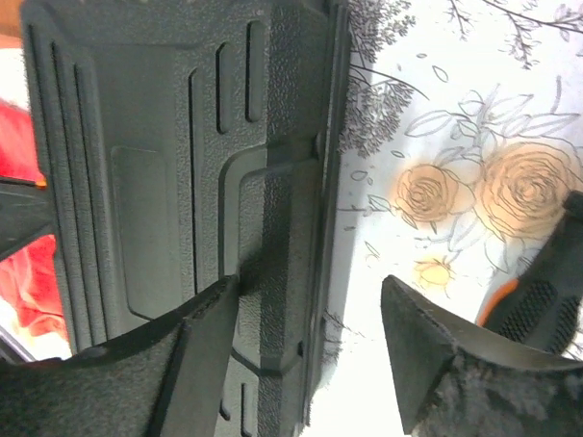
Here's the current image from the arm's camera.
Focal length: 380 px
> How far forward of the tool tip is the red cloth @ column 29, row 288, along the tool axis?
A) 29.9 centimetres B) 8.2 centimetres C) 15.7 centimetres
B
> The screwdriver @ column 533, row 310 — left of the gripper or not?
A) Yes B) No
B
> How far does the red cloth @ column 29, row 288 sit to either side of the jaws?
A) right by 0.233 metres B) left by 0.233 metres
B
